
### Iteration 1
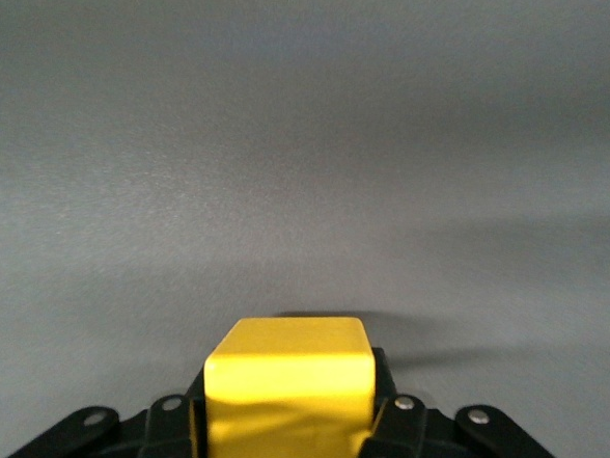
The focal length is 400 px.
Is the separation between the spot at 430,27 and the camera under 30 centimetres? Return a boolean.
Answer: true
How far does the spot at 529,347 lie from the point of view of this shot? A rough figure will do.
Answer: 18 centimetres
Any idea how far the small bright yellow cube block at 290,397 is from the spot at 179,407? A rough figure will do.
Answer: 3 centimetres
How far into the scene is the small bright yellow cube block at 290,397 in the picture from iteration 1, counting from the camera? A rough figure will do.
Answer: 11 centimetres

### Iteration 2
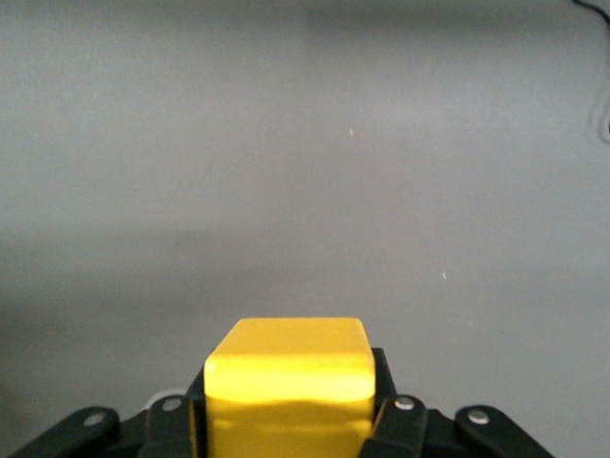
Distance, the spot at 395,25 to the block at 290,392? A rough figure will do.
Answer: 49 centimetres
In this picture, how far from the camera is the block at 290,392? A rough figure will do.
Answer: 11 centimetres
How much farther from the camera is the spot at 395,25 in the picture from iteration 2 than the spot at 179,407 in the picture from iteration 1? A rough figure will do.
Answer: 37 centimetres

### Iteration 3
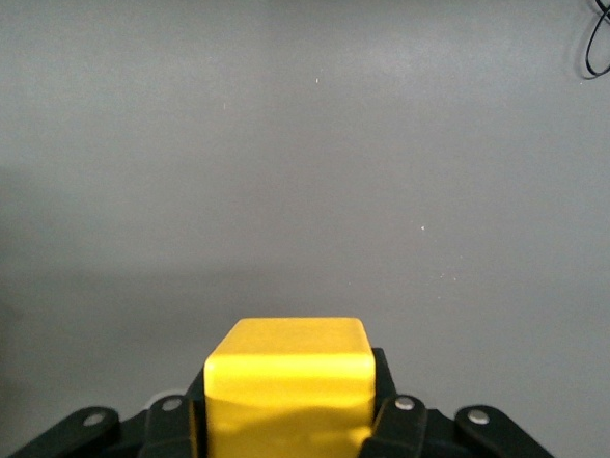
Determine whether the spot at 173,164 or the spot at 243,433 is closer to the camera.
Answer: the spot at 243,433
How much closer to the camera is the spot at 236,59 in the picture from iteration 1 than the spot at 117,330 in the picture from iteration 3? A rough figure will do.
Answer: 42 centimetres
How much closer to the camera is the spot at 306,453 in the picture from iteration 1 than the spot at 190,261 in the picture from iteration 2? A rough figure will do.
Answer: 44 centimetres
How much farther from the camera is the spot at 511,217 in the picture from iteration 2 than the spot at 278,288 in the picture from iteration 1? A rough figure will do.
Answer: 35 centimetres
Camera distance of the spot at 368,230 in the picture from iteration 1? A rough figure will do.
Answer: 18 centimetres
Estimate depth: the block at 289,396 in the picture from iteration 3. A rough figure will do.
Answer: 11 centimetres
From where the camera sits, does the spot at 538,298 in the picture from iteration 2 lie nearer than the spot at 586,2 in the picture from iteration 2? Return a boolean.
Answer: false
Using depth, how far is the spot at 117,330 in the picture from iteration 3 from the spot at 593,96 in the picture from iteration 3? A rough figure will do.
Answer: 72 centimetres
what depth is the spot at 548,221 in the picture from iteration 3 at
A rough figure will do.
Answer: 53 centimetres
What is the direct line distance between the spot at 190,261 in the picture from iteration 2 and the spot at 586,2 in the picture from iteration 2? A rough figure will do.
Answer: 60 centimetres
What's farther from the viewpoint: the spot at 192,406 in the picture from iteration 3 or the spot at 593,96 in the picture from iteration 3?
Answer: the spot at 593,96 in the picture from iteration 3
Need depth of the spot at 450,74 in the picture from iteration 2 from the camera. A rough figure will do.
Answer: 50 centimetres
